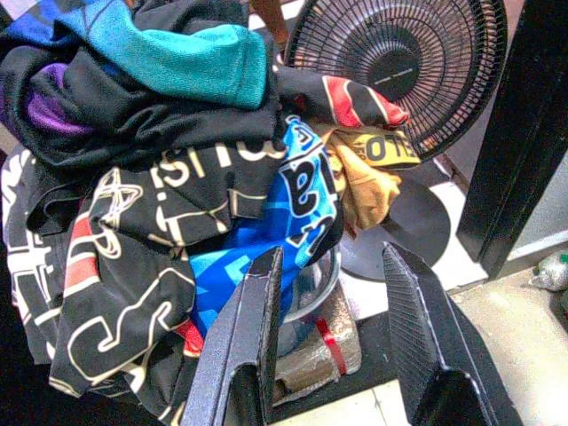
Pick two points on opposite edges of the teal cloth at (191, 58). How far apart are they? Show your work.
Physical span ≈ 12.0 cm
Edge pixels: (75, 33), (265, 74)
Span in the image = √((265 - 75)² + (74 - 33)²) = 194 px
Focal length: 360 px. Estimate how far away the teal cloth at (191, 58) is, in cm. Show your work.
Depth = focal length × physical span / span in the image = 360 × 12.0 / 194 = 22.3 cm
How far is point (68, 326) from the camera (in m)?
0.232
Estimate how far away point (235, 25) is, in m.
0.236
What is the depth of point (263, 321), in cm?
7.7
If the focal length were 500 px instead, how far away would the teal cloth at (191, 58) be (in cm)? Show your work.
Depth = focal length × physical span / span in the image = 500 × 12.0 / 194 = 30.9 cm
